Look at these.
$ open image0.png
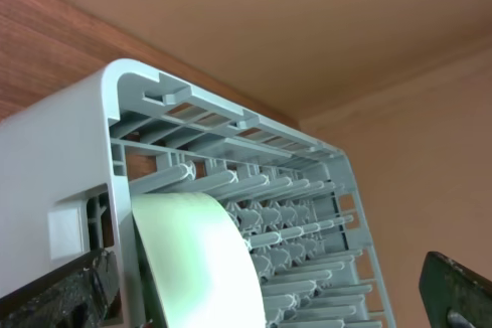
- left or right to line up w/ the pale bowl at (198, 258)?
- left
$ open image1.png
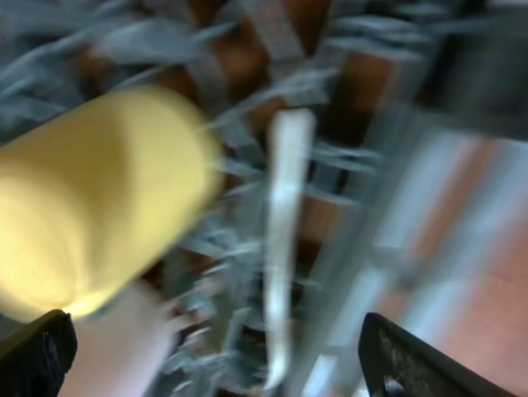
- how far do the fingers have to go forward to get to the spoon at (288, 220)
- about 0.10 m
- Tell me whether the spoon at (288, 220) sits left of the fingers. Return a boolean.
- false
